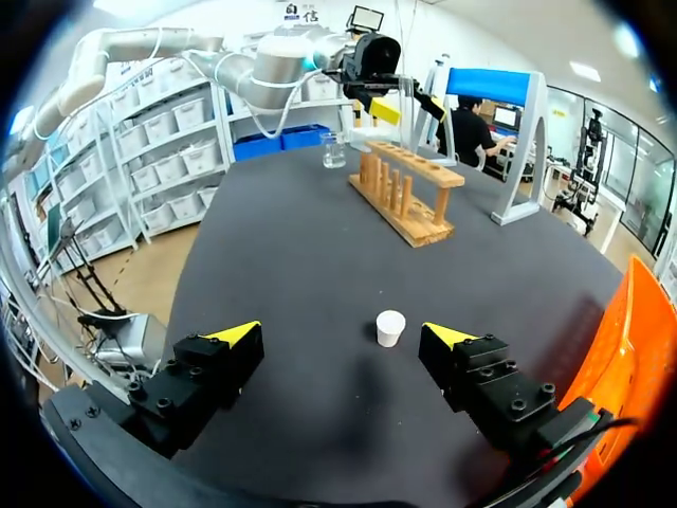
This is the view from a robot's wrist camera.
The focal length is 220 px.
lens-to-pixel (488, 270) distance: 222 millimeters.
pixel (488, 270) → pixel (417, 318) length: 116 millimeters.
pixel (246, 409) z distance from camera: 122 millimeters.
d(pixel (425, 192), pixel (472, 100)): 1728 millimeters.
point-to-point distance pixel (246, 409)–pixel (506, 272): 297 millimeters.
